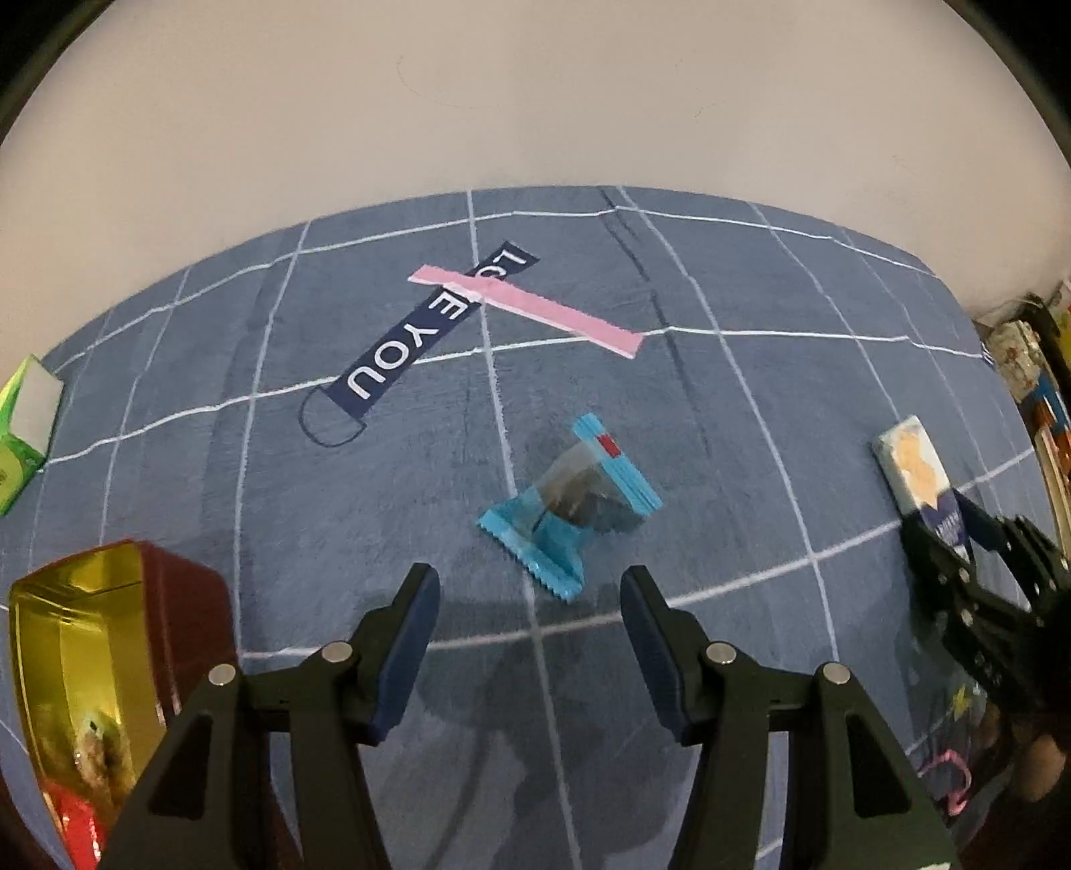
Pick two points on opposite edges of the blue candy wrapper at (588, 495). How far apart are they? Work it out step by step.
Actual span ~ 5.3 cm
Edge pixels: (521, 562), (627, 457)
Span in the image = sqrt((627 - 521)**2 + (562 - 457)**2) = 149 px
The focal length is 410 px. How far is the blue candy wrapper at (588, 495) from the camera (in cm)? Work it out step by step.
Distance from the camera = focal length * actual span / span in the image = 410 * 5.3 / 149 = 14.6 cm
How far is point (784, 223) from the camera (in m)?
0.27
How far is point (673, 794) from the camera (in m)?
0.11
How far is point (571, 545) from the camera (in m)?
0.13
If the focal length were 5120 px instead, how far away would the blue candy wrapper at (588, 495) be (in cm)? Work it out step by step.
Distance from the camera = focal length * actual span / span in the image = 5120 * 5.3 / 149 = 182.1 cm
